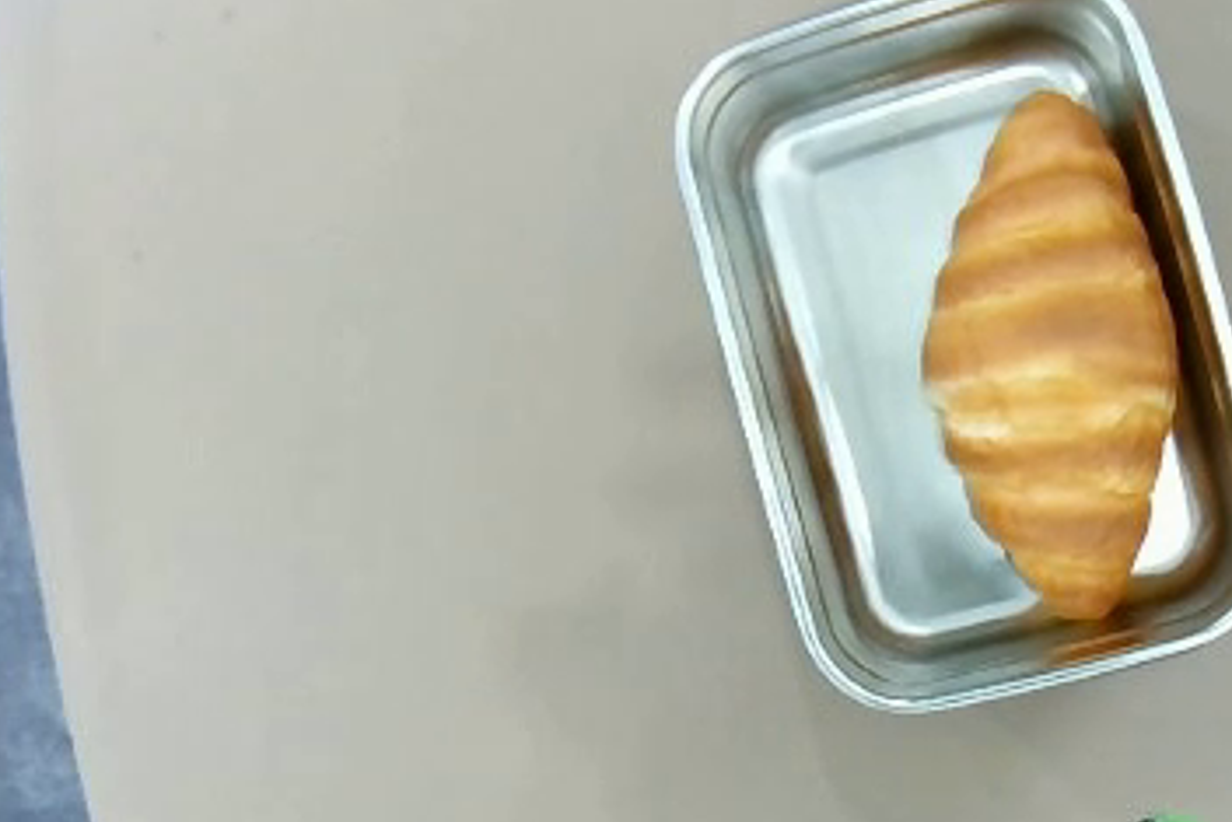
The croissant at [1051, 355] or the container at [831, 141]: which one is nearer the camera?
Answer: It's the croissant.
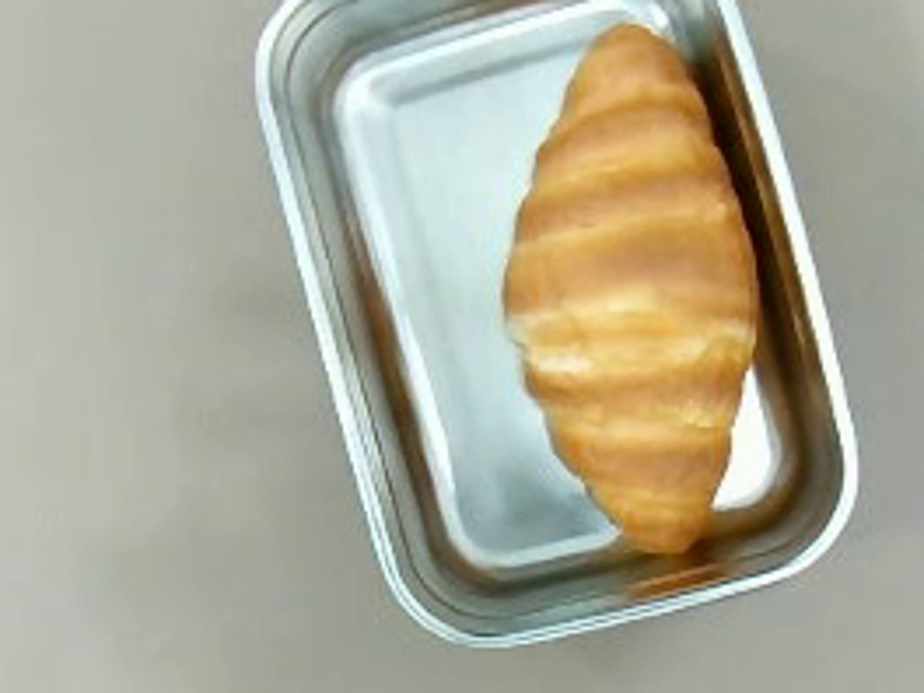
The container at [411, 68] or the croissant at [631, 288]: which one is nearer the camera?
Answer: It's the croissant.
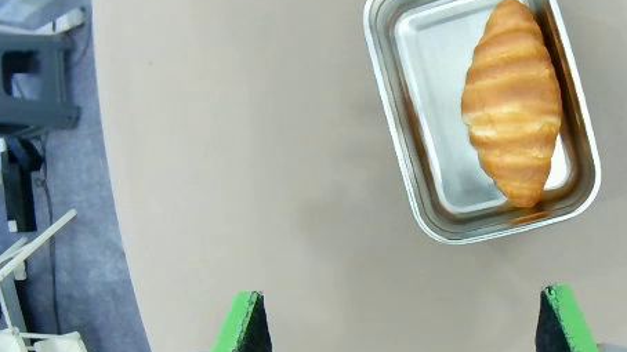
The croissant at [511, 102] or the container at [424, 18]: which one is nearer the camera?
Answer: It's the croissant.
